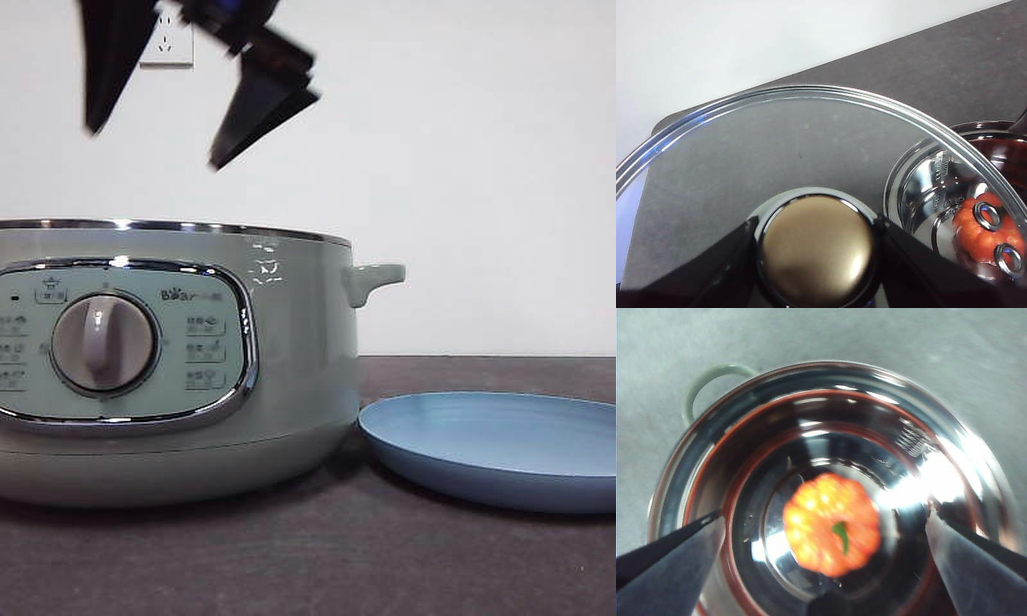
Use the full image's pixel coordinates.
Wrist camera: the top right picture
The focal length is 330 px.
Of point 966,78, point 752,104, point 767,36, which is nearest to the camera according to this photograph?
point 752,104

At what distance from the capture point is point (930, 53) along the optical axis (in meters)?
0.777

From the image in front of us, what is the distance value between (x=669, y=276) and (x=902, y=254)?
0.207 feet

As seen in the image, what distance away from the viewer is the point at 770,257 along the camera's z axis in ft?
0.337

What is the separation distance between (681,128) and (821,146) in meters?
0.424

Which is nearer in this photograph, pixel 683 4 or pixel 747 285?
pixel 747 285

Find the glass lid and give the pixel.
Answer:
[761, 142]

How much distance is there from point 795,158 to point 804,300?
1.675 ft

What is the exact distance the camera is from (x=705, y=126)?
0.189 m

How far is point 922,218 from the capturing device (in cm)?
40.0

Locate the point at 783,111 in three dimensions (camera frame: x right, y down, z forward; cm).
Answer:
(-7.2, -8.1, 63.0)

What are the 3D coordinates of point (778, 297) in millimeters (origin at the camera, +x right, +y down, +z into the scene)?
(-13, 42, 98)

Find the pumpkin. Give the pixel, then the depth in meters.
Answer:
(984, 235), 0.341 meters

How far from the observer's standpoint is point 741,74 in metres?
0.801

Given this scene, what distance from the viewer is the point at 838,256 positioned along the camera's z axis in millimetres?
102

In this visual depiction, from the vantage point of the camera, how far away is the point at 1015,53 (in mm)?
704

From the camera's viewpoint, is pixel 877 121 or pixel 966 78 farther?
pixel 966 78

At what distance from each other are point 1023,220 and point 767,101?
0.153 meters

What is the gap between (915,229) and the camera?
39.5cm
